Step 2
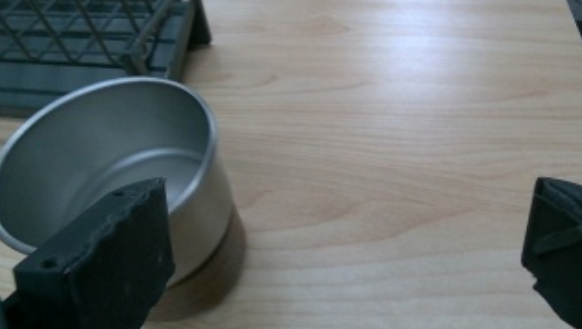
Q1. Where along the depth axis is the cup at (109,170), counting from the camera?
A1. 7.4 inches.

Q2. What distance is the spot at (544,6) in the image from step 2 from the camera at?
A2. 12.1 inches.

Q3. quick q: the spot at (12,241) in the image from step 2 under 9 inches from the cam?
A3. Yes.

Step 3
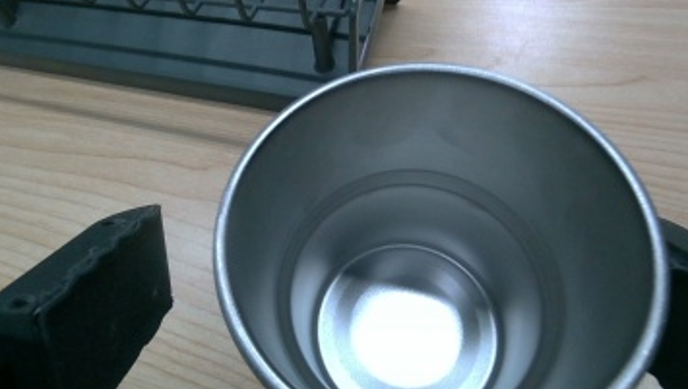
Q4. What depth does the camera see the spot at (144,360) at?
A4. 6.0 inches.

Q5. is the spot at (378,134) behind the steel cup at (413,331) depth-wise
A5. No.

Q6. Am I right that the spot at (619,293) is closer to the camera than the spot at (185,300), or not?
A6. Yes.

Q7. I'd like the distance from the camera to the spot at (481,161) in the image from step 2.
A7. 8.7 inches.

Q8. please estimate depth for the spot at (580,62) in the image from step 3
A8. 8.1 inches.

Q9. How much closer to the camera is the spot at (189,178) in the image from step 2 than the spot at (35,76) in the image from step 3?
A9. 2.2 inches.

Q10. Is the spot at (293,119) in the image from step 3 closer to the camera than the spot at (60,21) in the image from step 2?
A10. Yes.

